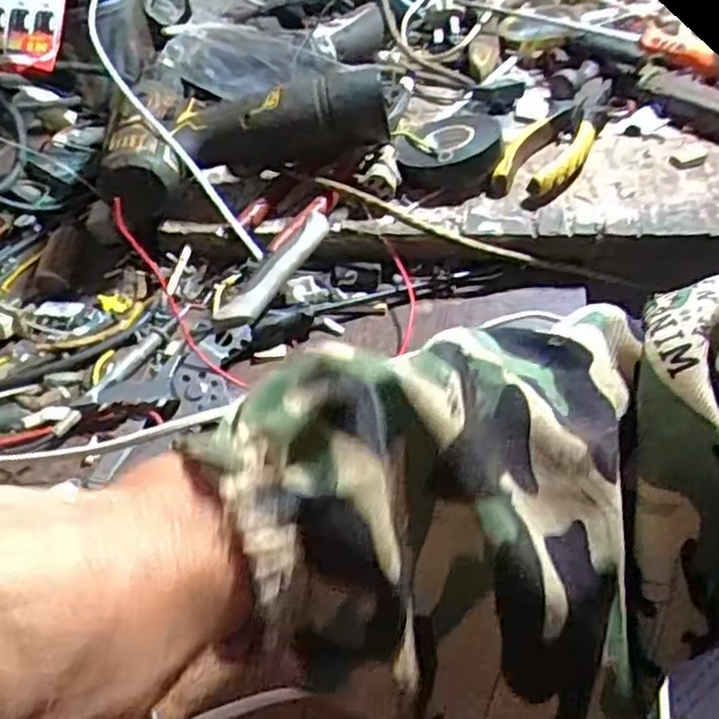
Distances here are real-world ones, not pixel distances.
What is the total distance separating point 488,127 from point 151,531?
443 millimetres

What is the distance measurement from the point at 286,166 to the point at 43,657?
436mm

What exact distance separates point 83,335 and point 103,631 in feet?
1.126

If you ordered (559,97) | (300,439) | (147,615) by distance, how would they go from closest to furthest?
(147,615) → (300,439) → (559,97)

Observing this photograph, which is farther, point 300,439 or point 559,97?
point 559,97

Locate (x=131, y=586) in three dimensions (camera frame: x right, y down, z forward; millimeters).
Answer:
(-53, 53, 179)

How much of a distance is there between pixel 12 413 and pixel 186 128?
0.224m

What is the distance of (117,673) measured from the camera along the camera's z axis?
17.4 centimetres

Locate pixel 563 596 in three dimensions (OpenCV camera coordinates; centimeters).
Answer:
(6.8, 7.9, 25.9)

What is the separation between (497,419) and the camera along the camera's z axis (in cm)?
26.7

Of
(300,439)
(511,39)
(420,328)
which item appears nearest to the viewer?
(300,439)

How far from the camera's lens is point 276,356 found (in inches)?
18.76

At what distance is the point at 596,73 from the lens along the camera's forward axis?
618 mm

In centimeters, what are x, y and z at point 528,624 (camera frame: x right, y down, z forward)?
(5.6, 8.8, 25.6)

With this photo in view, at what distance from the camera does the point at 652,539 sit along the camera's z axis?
11.89 inches

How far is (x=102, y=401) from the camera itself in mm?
432

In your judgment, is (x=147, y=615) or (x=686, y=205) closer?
(x=147, y=615)

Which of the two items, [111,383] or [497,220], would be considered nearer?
[111,383]

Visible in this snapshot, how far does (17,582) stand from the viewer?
164 mm

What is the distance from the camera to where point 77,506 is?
0.194 m

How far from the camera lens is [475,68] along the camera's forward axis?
2.157ft

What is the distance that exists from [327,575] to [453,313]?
31.6 centimetres

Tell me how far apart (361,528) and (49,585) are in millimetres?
78
